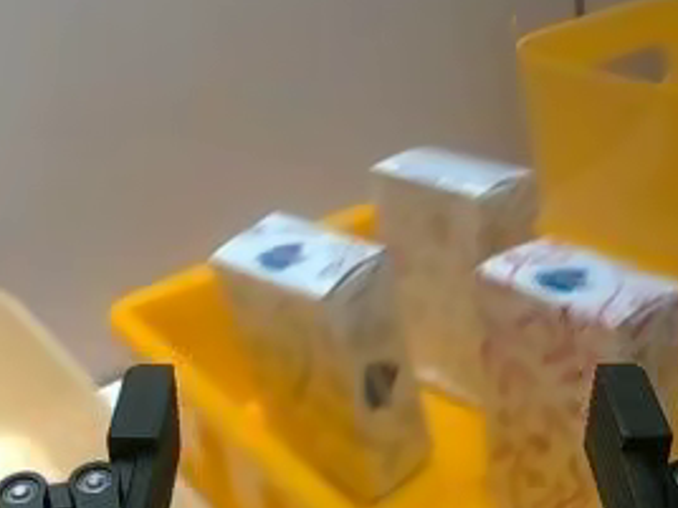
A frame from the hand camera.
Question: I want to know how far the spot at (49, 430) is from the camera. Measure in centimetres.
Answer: 42cm from the camera.

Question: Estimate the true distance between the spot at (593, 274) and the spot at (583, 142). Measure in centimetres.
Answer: Looks like 21cm.

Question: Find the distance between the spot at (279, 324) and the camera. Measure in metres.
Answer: Around 0.36m.

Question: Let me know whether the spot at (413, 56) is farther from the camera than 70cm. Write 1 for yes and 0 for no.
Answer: 0

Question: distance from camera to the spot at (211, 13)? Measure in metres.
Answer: 0.47m or so.

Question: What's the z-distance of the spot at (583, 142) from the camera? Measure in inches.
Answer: Around 20in.

